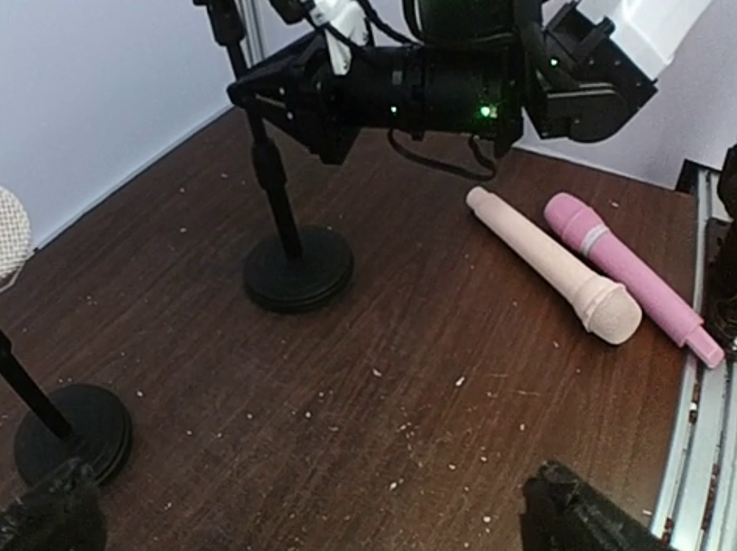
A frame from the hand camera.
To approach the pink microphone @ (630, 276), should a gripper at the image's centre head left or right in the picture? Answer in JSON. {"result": "right"}
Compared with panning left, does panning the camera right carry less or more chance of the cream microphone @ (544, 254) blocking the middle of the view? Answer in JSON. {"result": "more"}
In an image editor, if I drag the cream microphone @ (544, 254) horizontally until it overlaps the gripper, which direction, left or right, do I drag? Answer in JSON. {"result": "left"}
